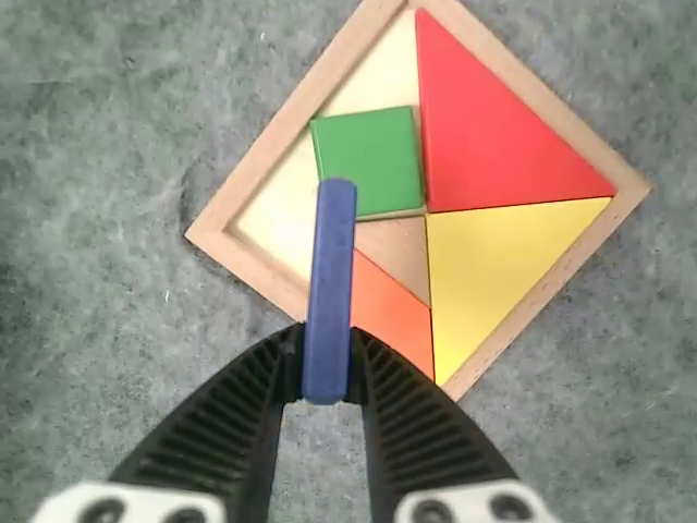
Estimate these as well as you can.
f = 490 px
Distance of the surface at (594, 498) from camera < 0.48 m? Yes
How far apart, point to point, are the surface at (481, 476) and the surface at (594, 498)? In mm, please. 170
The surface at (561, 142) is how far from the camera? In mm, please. 175
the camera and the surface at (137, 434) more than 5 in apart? Yes
